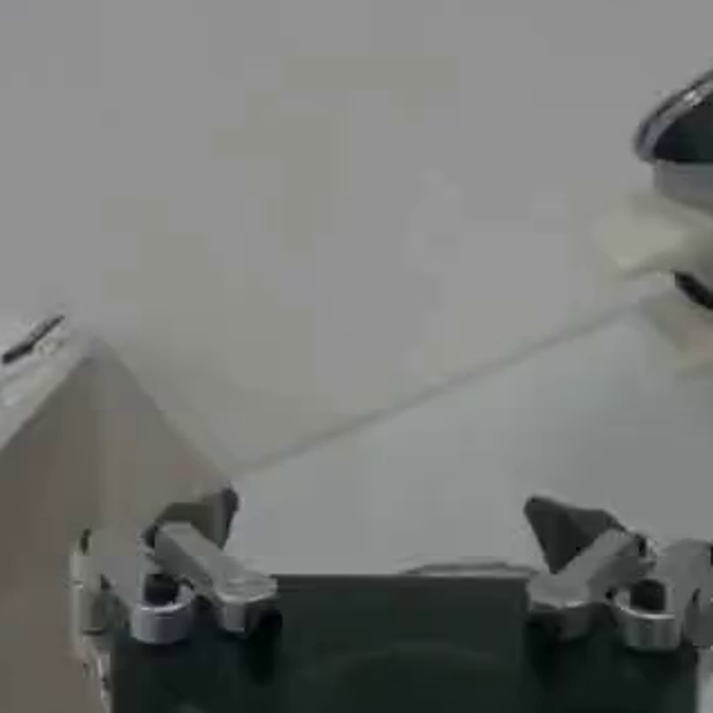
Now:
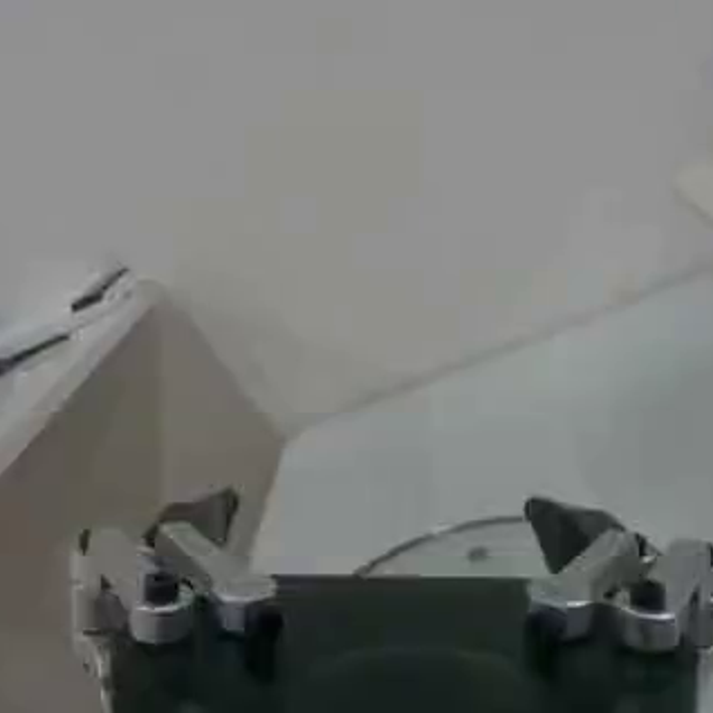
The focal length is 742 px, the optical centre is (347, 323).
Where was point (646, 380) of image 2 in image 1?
[581, 420]
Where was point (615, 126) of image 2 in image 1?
[544, 171]
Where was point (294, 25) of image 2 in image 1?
[226, 75]
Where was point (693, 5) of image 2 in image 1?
[614, 55]
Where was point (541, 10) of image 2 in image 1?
[468, 59]
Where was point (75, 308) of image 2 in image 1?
[6, 360]
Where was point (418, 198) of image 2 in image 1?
[354, 243]
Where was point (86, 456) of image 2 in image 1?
[22, 511]
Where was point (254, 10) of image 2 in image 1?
[186, 59]
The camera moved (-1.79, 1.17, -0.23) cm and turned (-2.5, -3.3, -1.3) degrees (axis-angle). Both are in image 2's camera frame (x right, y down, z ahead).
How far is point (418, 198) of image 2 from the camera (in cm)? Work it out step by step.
Same point in image 1: (354, 243)
Lens distortion: small
Corrected for the turn = (354, 243) rotated by (2.5, 3.3, 1.3) degrees = (399, 211)
Parallax in x = 399 - 418 = -19 px
Pixels from centre = 399 - 347 = 52 px
Depth = (focal length × move right - pixels from centre × move ahead) / parallax = (742 × (-1.79) - 52 × (-0.23)) / (-19) = (-1328.18 - (-11.96)) / (-19) = -1316.22 / (-19) = 69.3 cm
